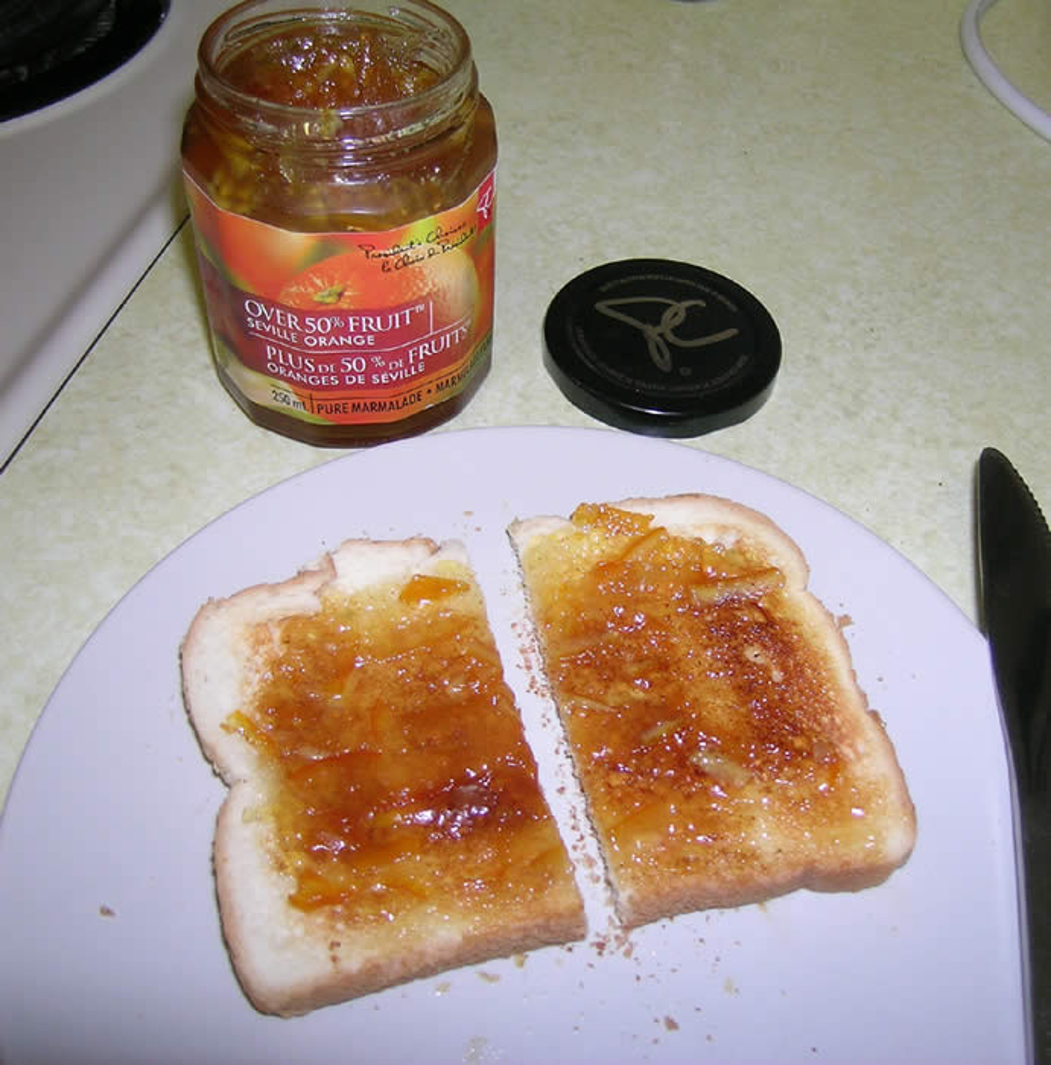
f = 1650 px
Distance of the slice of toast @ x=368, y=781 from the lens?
36.7 cm
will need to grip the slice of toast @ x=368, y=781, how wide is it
7.0 cm
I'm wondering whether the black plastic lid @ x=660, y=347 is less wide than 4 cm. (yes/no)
no
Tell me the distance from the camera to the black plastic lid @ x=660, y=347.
46.7 cm
